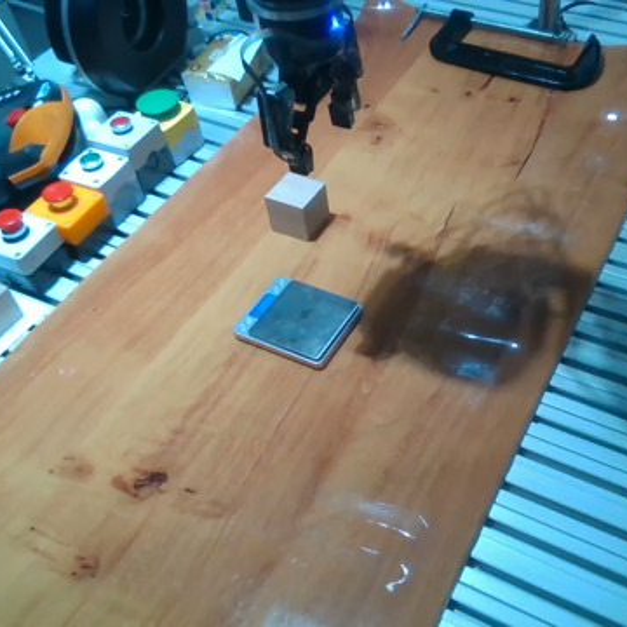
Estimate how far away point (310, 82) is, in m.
0.766
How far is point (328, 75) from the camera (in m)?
0.784
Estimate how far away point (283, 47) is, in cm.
72.4
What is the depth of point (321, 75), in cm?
77.8
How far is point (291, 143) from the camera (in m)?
0.766
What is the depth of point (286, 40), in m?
0.717
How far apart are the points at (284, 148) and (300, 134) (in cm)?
2.4
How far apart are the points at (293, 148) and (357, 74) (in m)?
0.122
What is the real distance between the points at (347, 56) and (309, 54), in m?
0.104
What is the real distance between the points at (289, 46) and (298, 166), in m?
0.124
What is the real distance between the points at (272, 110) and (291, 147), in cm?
4.1
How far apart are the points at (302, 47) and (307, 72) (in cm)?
3.7
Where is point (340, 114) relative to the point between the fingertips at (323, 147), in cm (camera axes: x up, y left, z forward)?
3.9, -1.7, 1.5
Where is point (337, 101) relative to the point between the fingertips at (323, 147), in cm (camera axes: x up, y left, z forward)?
4.9, -1.4, 0.5
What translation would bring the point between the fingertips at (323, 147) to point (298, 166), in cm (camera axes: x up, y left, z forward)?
-2.9, 1.8, -4.6
